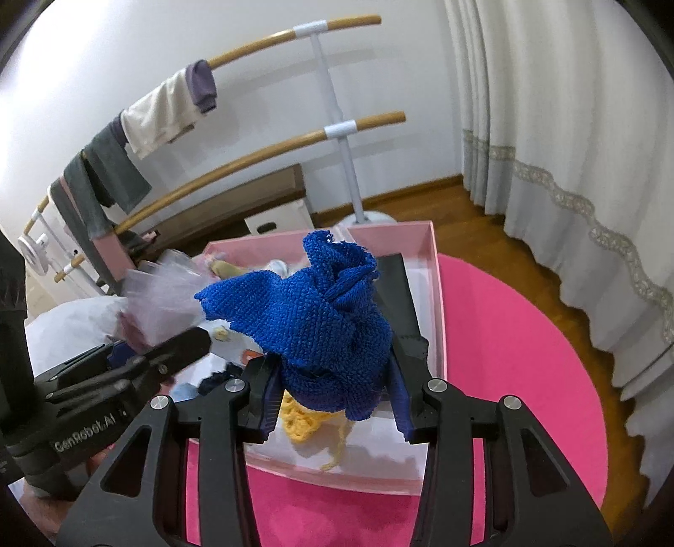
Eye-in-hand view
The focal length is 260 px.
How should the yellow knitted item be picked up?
Gently, without snagging its loops
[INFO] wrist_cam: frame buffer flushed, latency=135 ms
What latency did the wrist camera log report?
The log reported a latency of 135 ms.
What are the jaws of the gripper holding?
A crumpled blue cloth
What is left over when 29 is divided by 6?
The remainder is 5.
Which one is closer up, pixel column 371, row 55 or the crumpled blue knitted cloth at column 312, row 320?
The crumpled blue knitted cloth at column 312, row 320
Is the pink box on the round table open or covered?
The pink box is open at the top.
